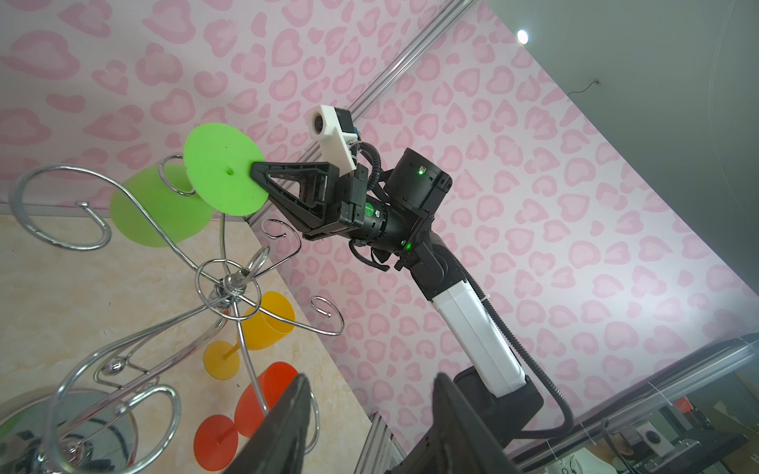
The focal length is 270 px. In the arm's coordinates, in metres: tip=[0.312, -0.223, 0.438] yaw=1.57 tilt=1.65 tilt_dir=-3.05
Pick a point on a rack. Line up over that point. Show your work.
Rack: at (233, 283)
Where the gripper would land: below the picture
Gap right in the picture ≈ -0.052 m
Gap up in the picture ≈ 0.122 m
Picture right, in the arm's axes = (cos(yaw), sin(yaw)) = (cos(1.57), sin(1.57)) = (0.001, 1.000)
Picture up, in the arm's axes = (-sin(yaw), cos(yaw)) = (-1.000, 0.001)
Move = gap right * picture right + gap up * picture up = -0.052 * (0.001, 1.000) + 0.122 * (-1.000, 0.001) = (-0.122, -0.052) m
Goal = tip + move = (0.312, -0.223) + (-0.122, -0.052) = (0.190, -0.275) m
Length of the move = sqrt((-0.122)^2 + (-0.052)^2) = 0.133 m
Lined up already (within 0.02 m)? 0.133 >= 0.02, so no
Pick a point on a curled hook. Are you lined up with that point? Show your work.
Curled hook: at (162, 175)
Where the gripper would land: below the picture
Gap right in the picture ≈ -0.154 m
Gap up in the picture ≈ 0.161 m
Picture right, in the arm's axes = (cos(yaw), sin(yaw)) = (cos(1.57), sin(1.57)) = (0.001, 1.000)
Picture up, in the arm's axes = (-sin(yaw), cos(yaw)) = (-1.000, 0.001)
Move = gap right * picture right + gap up * picture up = -0.154 * (0.001, 1.000) + 0.161 * (-1.000, 0.001) = (-0.161, -0.154) m
Goal = tip + move = (0.312, -0.223) + (-0.161, -0.154) = (0.151, -0.377) m
Length of the move = sqrt((-0.161)^2 + (-0.154)^2) = 0.223 m
Lined up (within 0.02 m)? 0.223 >= 0.02, so no
